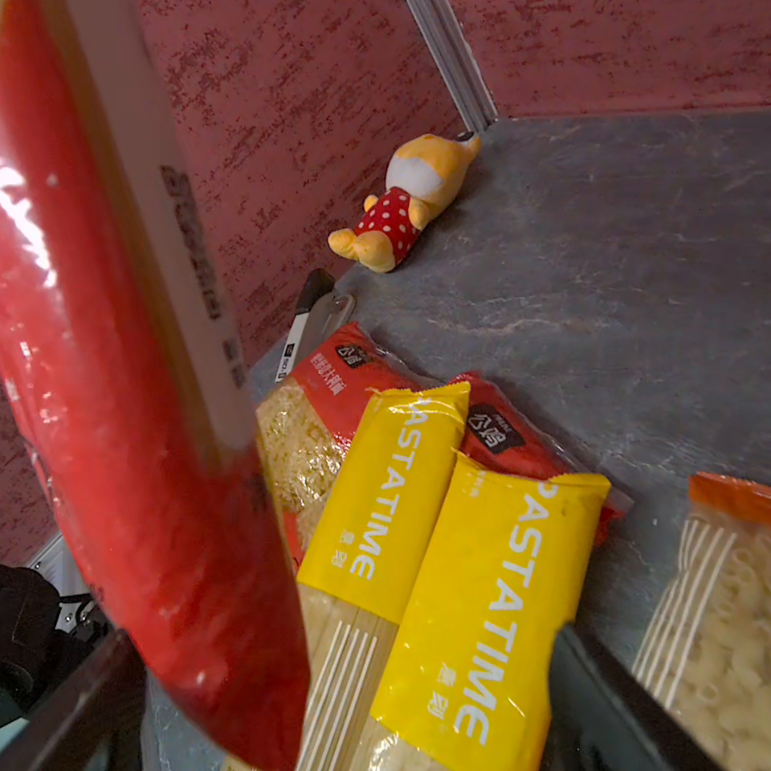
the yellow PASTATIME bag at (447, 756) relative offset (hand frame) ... 5.4 centimeters right, 19.2 centimeters down, 8.7 centimeters forward
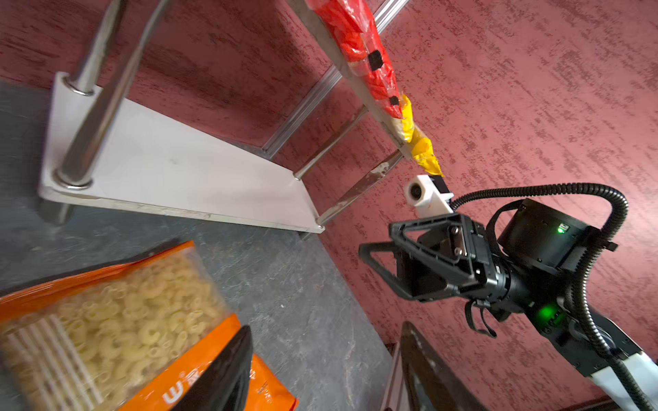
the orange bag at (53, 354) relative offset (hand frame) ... 22.4 centimeters left, 10.2 centimeters down, 6.0 centimeters forward
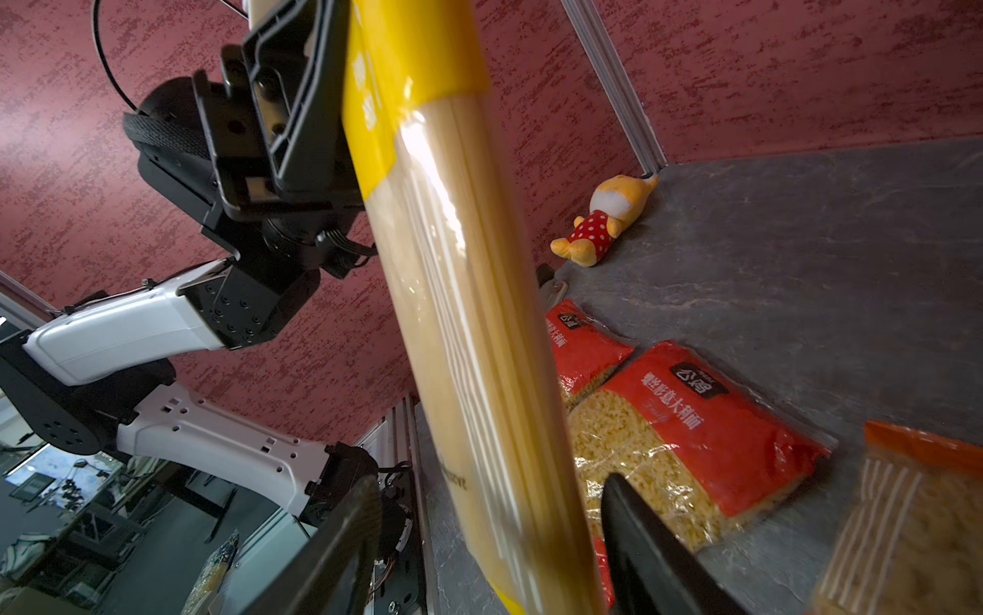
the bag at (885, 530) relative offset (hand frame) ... 22.1 centimeters right, 10.4 centimeters down, 5.2 centimeters forward
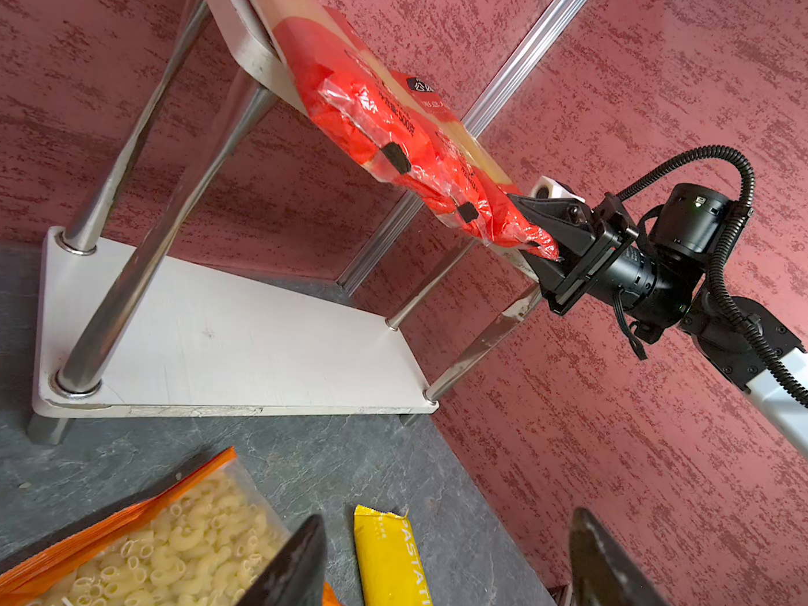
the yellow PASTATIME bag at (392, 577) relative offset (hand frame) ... 5.9 centimeters left, 35.6 centimeters down, 20.2 centimeters forward
